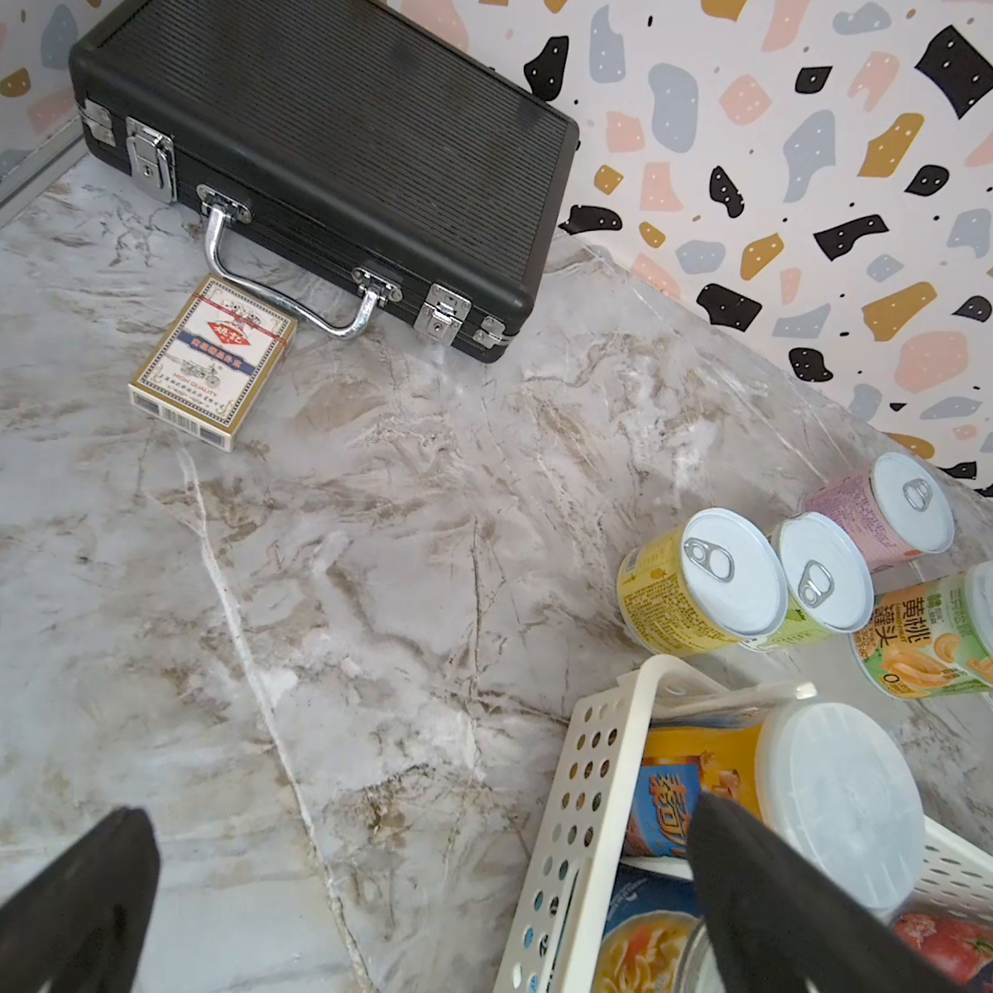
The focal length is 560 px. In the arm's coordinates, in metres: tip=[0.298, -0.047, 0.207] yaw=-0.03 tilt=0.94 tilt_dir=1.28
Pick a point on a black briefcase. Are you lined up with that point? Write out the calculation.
Black briefcase: pixel (328, 162)
Going straight down, the gripper lands at: (284, 804)
Offset right in the image ≈ -0.017 m (measured parallel to the ground, though from here the point appears right of the landing spot)
Offset up in the image ≈ 0.330 m
Image right, in the arm's axes = (cos(yaw), sin(yaw)) = (cos(-0.03), sin(-0.03)) = (1.000, -0.030)
Image up, in the arm's axes = (-sin(yaw), cos(yaw)) = (0.030, 1.000)
Move = offset right × image right + offset up × image up = -0.017 × (1.000, -0.030) + 0.330 × (0.030, 1.000) = (-0.007, 0.331) m
New position = tip + move = (0.298, -0.047) + (-0.007, 0.331) = (0.291, 0.284) m
Distance to move = √((-0.007)² + 0.331²) = 0.331 m
Lined up (within 0.02 m)? 0.331 ≥ 0.02, so no
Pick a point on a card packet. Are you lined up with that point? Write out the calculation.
Card packet: pixel (213, 361)
Going straight down, the gripper lands at: (284, 804)
Offset right in the image ≈ -0.064 m
Offset up in the image ≈ 0.211 m
Image right, in the arm's axes = (cos(yaw), sin(yaw)) = (cos(-0.03), sin(-0.03)) = (1.000, -0.030)
Image up, in the arm's axes = (-sin(yaw), cos(yaw)) = (0.030, 1.000)
Move = offset right × image right + offset up × image up = -0.064 × (1.000, -0.030) + 0.211 × (0.030, 1.000) = (-0.058, 0.213) m
New position = tip + move = (0.298, -0.047) + (-0.058, 0.213) = (0.240, 0.166) m
Distance to move = √((-0.058)² + 0.213²) = 0.221 m
Lined up (within 0.02 m)? 0.221 ≥ 0.02, so no
